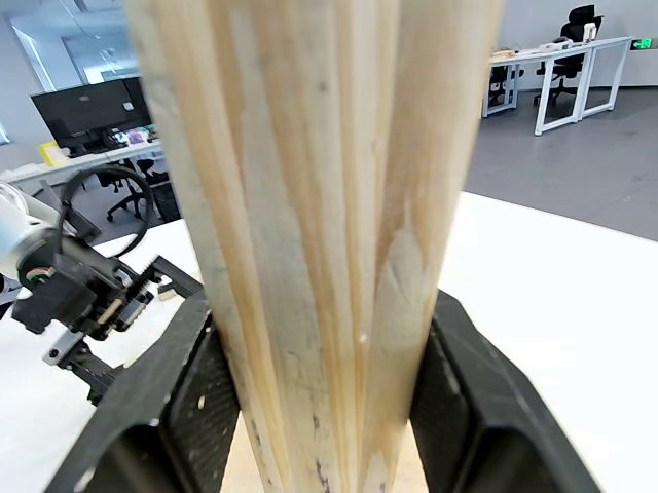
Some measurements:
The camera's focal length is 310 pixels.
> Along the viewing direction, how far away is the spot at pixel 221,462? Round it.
Depth: 7 centimeters.
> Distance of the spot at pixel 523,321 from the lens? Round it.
Somewhere near 26 centimeters.
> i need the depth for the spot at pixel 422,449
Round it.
Somewhere near 7 centimeters.
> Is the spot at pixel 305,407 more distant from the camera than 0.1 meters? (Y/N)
N.
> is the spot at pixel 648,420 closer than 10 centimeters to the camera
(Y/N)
N.
